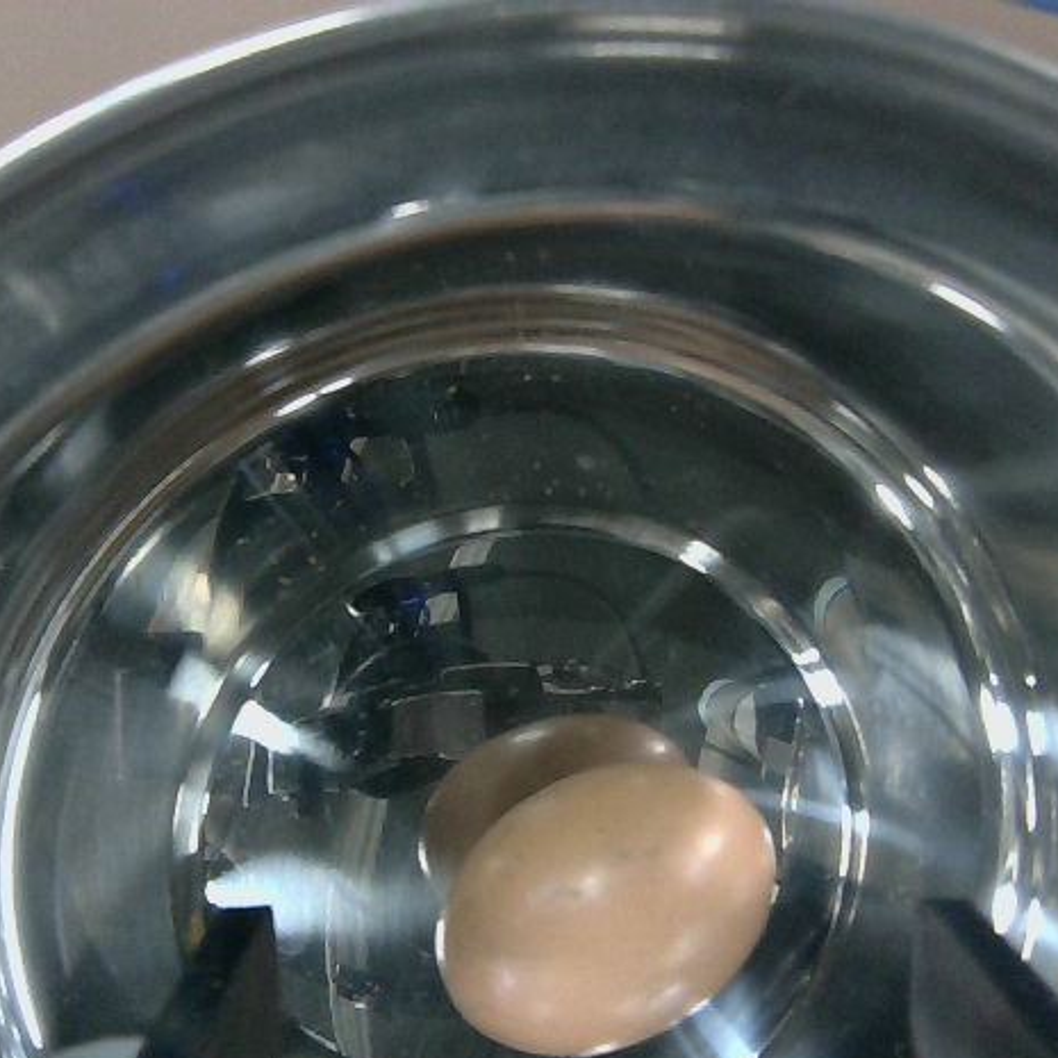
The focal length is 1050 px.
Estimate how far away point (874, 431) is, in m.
0.19
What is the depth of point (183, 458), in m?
0.17
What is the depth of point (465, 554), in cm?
20.6
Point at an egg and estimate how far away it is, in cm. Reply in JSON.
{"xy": [608, 904], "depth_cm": 15.9}
